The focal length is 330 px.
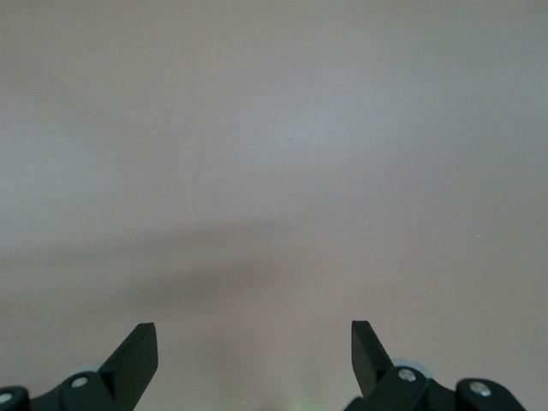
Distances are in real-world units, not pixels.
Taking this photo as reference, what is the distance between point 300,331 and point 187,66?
571 mm

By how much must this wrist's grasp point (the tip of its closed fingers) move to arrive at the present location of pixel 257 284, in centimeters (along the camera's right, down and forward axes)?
(-2.8, 9.9, 51.2)

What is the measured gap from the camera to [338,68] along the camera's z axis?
2.038ft

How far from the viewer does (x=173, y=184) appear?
0.649 metres

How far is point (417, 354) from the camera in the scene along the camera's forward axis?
2.280ft

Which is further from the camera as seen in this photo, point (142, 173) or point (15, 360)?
point (15, 360)

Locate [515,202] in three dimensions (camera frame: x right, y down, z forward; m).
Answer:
(0.477, -0.009, 0.654)

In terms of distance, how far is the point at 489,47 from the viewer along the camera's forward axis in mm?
617

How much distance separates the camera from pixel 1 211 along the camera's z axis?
2.145 feet

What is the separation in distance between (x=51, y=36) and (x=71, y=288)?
49.1 centimetres

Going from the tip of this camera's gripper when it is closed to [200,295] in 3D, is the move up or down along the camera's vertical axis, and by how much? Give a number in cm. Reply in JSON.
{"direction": "down", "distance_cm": 12.3}

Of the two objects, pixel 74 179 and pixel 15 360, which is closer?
pixel 74 179

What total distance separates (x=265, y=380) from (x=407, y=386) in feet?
2.236

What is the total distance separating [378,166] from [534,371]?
1.827ft

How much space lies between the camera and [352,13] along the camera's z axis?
1.994ft

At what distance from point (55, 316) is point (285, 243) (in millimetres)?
502

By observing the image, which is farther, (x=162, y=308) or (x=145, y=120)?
(x=162, y=308)

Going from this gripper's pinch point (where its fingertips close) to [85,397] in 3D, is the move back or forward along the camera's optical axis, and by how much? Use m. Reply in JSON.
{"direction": "back", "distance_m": 0.063}

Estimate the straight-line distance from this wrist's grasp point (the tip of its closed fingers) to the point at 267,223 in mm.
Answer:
497

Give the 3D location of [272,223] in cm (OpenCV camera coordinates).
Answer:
(-0.7, 3.2, 66.0)

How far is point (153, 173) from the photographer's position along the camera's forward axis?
645mm

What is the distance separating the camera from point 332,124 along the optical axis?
0.635 metres

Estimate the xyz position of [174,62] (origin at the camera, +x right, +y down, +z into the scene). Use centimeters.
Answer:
(-19.1, -27.2, 61.9)

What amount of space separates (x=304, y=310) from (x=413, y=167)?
1.185ft

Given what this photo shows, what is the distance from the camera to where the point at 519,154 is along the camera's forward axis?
64.2 cm
